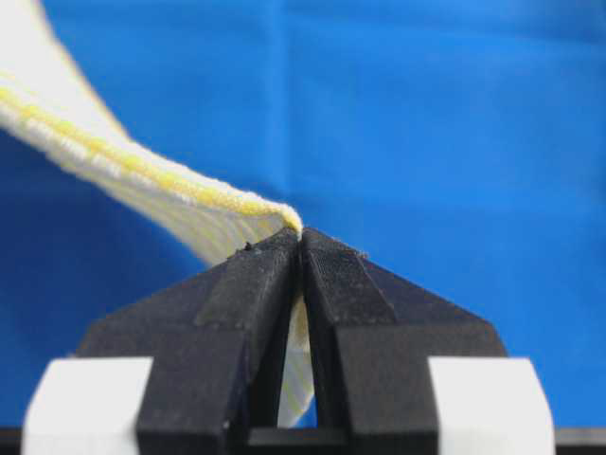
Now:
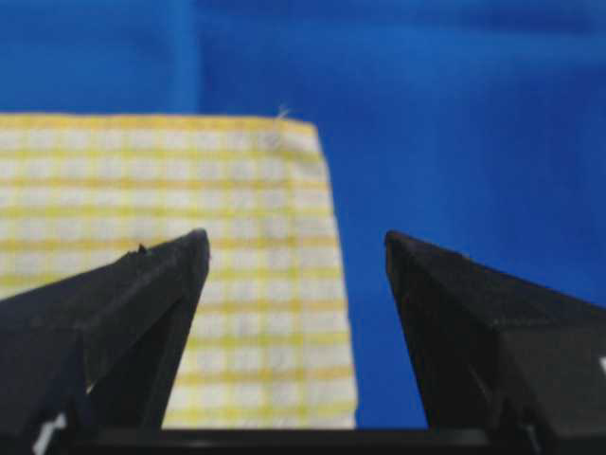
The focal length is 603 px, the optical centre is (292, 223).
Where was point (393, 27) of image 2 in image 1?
[406, 26]
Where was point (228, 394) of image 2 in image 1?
hidden
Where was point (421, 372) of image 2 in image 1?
on the gripper
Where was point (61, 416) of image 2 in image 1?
on the gripper
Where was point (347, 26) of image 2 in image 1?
[372, 23]
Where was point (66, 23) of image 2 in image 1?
[175, 13]
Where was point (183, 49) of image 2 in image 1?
[256, 34]
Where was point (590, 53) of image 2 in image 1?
[554, 49]
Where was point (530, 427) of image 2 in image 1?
on the gripper
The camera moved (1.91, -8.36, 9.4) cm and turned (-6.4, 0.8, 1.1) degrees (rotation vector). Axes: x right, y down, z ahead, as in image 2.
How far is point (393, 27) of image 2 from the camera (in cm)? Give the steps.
Match in image 1: (406, 26)
Lens distortion: small
With the camera's turn undone = (406, 26) rotated by (6.4, -0.8, -1.1) degrees = (398, -53)
Parallax in y = -53 - 27 = -80 px
Pixels from centre = -53 - 223 = -276 px
Depth = (focal length * move down - pixels from centre * move ahead) / parallax = (603 * (-8.36) - (-276) * 9.4) / (-80) = (-5041.08 - (-2594.4)) / (-80) = -2446.68 / (-80) = 30.6 cm
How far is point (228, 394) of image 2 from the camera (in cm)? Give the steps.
Match in image 1: hidden, so can't triangulate
Depth ≈ 22.7 cm
